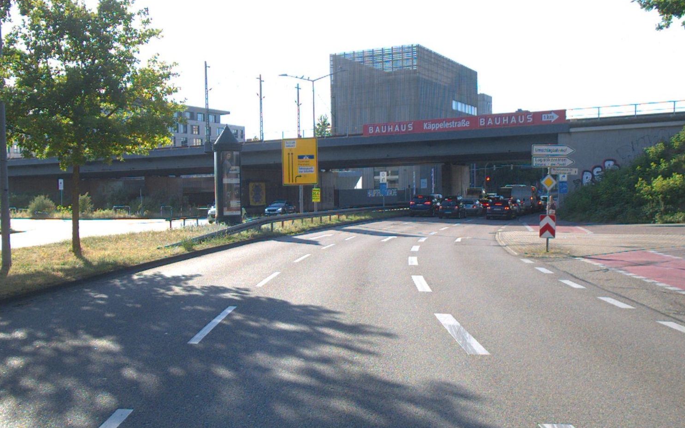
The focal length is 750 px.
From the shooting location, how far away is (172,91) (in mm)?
22976

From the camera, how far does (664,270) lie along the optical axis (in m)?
20.0

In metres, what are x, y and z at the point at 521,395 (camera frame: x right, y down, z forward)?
(1.54, 1.50, 6.52)

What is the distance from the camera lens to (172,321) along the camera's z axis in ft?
33.3

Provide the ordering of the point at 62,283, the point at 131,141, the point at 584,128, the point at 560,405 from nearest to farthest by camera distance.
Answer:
1. the point at 560,405
2. the point at 62,283
3. the point at 131,141
4. the point at 584,128

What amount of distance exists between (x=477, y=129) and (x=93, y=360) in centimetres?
5673

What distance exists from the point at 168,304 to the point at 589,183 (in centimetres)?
5053

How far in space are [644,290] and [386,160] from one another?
58104 mm

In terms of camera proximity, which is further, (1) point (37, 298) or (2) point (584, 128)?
(2) point (584, 128)

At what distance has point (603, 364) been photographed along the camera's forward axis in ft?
26.2

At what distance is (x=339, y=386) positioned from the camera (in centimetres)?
678

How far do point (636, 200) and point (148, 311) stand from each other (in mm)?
41807

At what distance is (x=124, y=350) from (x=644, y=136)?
53.7 m

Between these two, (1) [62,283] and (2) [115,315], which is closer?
(2) [115,315]

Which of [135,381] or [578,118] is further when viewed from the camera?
[578,118]

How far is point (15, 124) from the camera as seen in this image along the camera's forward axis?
20507 millimetres

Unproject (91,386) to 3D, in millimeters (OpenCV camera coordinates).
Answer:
(-2193, 1435, 6445)

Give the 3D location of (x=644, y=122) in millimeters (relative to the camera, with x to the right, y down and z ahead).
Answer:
(21794, -6254, 55062)

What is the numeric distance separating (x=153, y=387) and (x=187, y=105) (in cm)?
1675

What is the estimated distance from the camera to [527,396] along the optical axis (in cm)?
652

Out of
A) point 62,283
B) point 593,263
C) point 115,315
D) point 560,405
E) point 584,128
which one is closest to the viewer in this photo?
point 560,405

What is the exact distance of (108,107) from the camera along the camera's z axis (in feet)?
75.4

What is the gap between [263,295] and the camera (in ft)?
43.9
